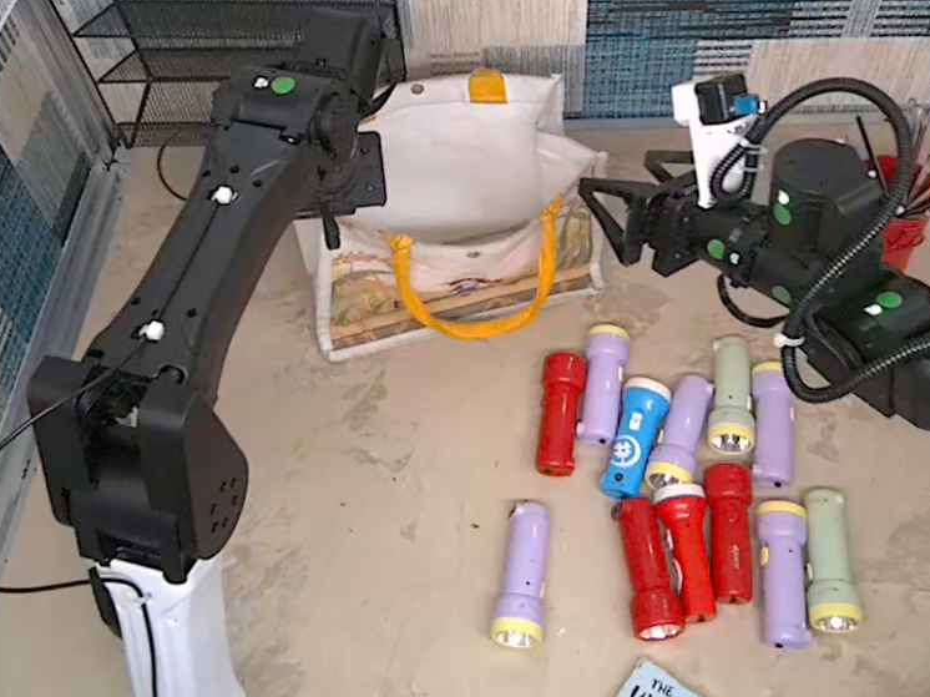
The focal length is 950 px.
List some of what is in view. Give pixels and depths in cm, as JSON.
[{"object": "purple flashlight", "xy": [784, 539], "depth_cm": 85.8}, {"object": "purple flashlight", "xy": [606, 344], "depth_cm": 98.8}, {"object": "purple flashlight lone", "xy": [527, 516], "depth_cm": 87.1}, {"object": "purple flashlight", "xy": [673, 459], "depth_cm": 90.7}, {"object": "blue flashlight", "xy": [641, 423], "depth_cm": 93.2}]
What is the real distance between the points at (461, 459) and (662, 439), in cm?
19.9
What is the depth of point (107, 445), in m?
0.542
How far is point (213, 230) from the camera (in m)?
0.559
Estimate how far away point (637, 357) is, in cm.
101.4
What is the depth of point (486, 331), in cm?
97.7
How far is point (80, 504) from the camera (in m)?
0.529
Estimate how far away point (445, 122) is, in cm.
99.5
